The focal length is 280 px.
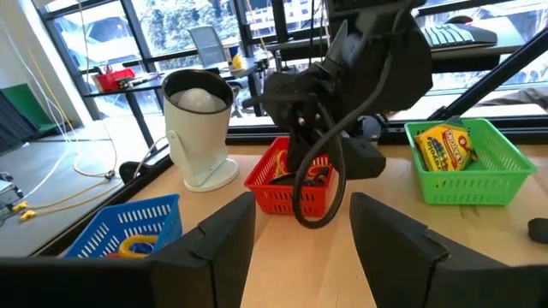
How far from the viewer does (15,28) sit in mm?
3672

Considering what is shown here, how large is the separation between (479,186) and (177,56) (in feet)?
12.258

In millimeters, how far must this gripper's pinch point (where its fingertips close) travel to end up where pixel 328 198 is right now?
277

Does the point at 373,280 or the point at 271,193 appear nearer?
the point at 373,280

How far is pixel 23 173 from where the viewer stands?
312.9 centimetres

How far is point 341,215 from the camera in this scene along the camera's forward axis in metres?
0.368

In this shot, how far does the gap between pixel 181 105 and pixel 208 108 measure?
0.040m

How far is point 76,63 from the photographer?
397.6 centimetres

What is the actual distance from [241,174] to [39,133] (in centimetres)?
502.0

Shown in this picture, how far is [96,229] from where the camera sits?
358 mm

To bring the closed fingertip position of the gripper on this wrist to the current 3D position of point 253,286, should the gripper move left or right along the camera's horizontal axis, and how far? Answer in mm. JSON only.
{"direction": "left", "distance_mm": 34}

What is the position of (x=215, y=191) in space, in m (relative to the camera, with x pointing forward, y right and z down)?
(0.480, -0.106, 0.060)

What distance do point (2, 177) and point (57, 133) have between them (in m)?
1.793

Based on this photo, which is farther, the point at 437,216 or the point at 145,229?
the point at 145,229

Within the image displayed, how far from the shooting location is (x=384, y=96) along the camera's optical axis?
0.218 metres

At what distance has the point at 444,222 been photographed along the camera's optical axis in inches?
12.73

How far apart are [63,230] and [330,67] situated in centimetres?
45.1

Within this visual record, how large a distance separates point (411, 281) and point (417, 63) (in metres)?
0.185

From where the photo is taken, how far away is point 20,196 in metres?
2.571

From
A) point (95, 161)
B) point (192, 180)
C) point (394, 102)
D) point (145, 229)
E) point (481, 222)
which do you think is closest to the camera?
point (394, 102)

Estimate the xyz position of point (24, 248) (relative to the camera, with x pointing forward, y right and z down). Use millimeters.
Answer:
(1843, -1692, 617)

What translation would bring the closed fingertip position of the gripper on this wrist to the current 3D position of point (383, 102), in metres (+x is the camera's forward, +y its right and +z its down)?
(0.111, 0.075, -0.063)

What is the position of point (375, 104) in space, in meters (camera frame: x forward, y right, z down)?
(0.221, 0.079, -0.042)

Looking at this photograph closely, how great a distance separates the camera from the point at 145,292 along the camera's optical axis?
3.6 cm

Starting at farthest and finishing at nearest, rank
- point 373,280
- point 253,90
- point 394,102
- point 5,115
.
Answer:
point 5,115
point 253,90
point 394,102
point 373,280

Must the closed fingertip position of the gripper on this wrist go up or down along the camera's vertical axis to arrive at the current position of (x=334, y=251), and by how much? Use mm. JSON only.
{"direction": "down", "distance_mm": 89}
